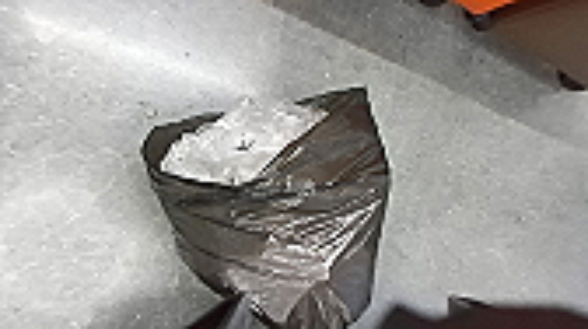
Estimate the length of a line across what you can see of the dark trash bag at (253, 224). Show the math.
True size ≈ 25.8 cm
Edge pixels: (177, 238), (387, 201)
Apparent size = √((387 - 177)² + (238 - 201)²) = 213 px
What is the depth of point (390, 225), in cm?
71.3
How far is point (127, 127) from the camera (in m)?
0.479
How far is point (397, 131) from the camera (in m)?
0.711
